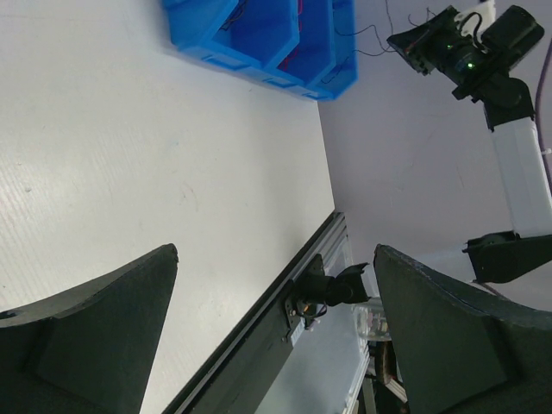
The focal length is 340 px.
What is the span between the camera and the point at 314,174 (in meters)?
0.811

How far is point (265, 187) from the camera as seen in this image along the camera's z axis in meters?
0.625

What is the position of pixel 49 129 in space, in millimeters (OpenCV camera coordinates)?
(-209, -76, 307)

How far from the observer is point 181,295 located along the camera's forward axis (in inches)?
17.52

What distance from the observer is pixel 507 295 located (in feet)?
2.726

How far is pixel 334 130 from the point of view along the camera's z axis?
0.894 metres

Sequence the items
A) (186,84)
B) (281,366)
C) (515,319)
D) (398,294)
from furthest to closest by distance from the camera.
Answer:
(281,366) > (186,84) > (398,294) > (515,319)

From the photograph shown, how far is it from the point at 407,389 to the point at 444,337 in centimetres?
3.6

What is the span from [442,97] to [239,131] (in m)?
0.491

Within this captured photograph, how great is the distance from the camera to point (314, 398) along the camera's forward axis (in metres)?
0.798

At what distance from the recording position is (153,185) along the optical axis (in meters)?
0.407

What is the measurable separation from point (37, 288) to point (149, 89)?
0.247 metres

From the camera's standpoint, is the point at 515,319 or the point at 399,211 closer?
the point at 515,319

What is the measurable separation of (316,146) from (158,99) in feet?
1.556

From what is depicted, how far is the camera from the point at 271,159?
644 millimetres

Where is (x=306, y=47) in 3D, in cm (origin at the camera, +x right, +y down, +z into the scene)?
(5.3, -31.0, 63.1)

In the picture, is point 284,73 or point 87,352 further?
point 284,73

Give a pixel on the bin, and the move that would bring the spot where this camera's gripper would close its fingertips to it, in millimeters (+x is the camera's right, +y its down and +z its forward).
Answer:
[260,52], offset (-26, -260, 361)
